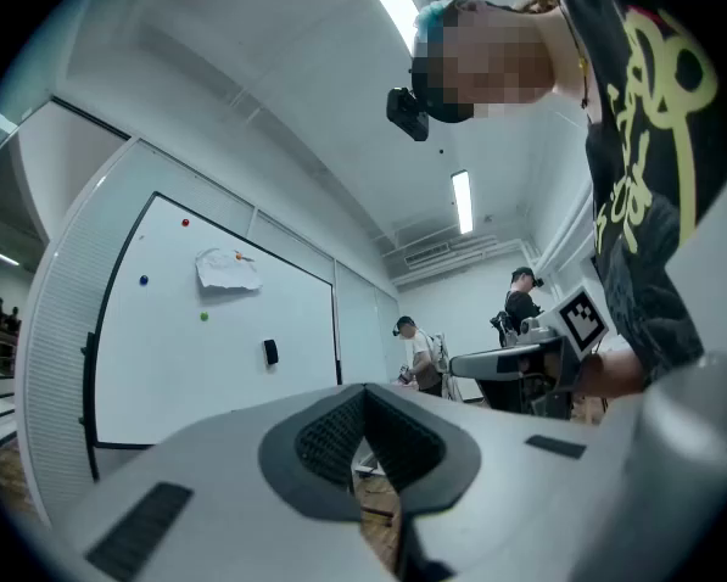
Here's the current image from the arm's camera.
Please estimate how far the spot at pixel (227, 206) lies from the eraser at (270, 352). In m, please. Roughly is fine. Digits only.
1.1

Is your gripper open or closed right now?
The jaws touch or nearly touch at the tips, so it looks closed.

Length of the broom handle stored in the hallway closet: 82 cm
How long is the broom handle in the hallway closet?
The broom handle is 82 cm long.

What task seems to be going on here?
Unclear, perhaps recording hand-held gripper demonstrations.

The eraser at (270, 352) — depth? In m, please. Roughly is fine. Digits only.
0.7

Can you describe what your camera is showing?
A gripper's dark, ridged jaws are in the foreground of a white room with a whiteboard on the left, a person in a black patterned shirt close by on the right, and two more people in the background.

